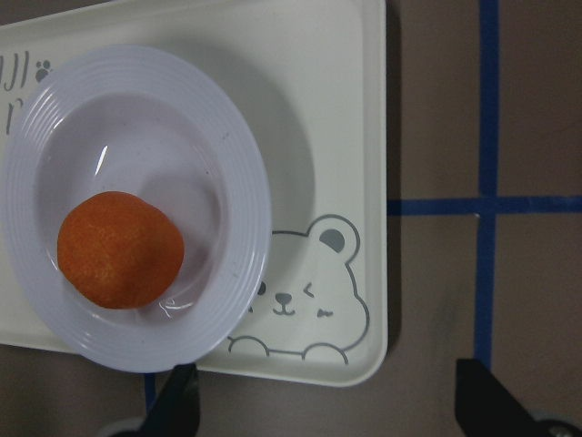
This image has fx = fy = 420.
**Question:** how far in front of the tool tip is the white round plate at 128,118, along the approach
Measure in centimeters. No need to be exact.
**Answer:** Something like 14 cm.

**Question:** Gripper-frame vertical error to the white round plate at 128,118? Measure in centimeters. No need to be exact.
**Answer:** The gripper should go 11 cm up.

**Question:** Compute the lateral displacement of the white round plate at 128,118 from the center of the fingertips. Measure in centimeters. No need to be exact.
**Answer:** Estimate: 13 cm left.

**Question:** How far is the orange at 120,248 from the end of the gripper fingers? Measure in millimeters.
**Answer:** Something like 149 mm.

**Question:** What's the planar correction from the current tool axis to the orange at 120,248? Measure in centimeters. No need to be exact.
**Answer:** It's 11 cm left and 3 cm up in the gripper's frame.

